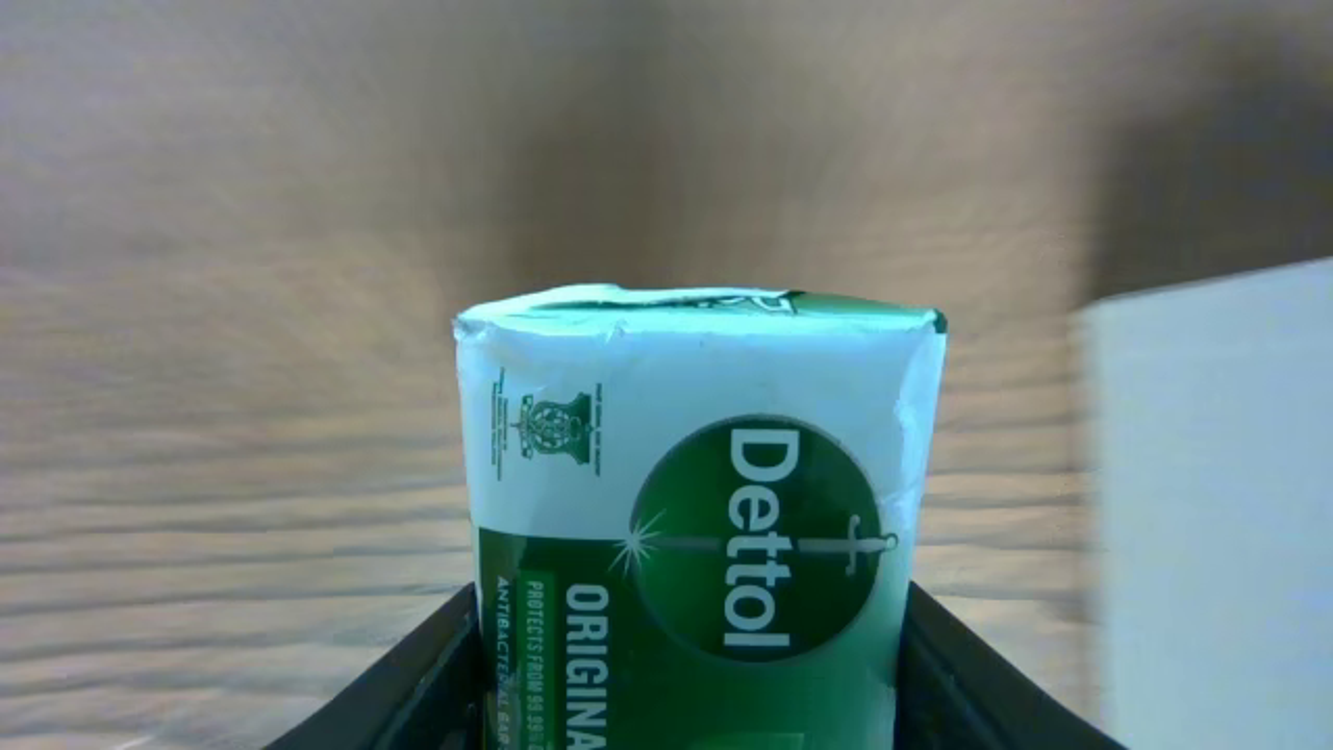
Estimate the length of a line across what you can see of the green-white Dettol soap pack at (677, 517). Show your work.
Real size ≈ 4.9 cm
Edges: (473, 517), (915, 517)
Apparent size = 915 − 473 = 442 px
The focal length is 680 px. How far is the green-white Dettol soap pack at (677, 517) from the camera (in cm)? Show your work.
Depth = focal length × real size / apparent size = 680 × 4.9 / 442 = 7.5 cm
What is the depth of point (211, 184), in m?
0.20
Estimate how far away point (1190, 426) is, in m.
0.21
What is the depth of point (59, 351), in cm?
19.8
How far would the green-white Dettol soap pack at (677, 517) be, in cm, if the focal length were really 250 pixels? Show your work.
Depth = focal length × real size / apparent size = 250 × 4.9 / 442 = 2.8 cm
